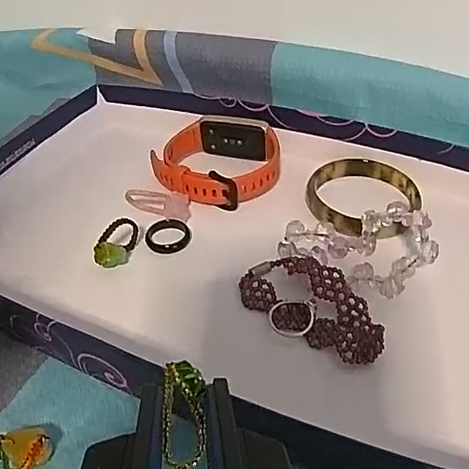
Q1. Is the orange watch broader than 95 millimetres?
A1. No

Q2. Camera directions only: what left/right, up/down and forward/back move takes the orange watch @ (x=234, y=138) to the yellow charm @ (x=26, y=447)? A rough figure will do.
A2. Left 88 millimetres; down 141 millimetres; back 120 millimetres

